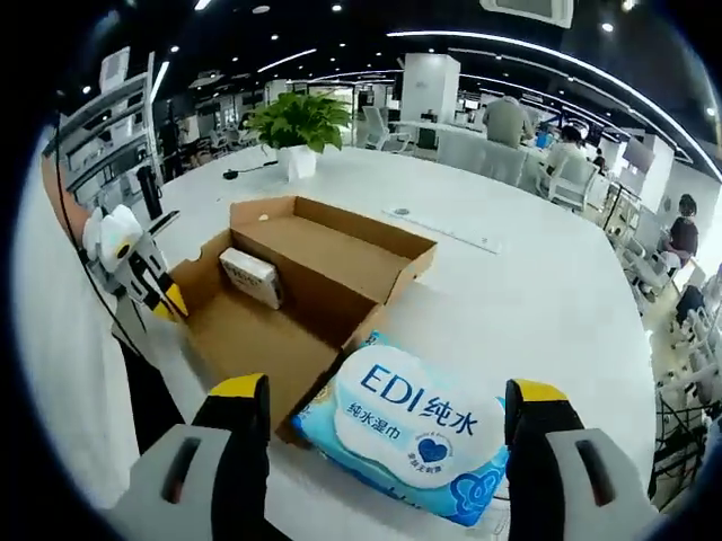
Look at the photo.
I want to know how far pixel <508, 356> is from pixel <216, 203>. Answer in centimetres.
Roughly 89.9 cm.
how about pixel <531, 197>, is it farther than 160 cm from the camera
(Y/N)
N.
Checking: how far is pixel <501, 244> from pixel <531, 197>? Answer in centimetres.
Roughly 50.3 cm.
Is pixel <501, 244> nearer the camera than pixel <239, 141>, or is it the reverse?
Pixel <501, 244>.
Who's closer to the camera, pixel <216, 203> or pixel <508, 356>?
Pixel <508, 356>.
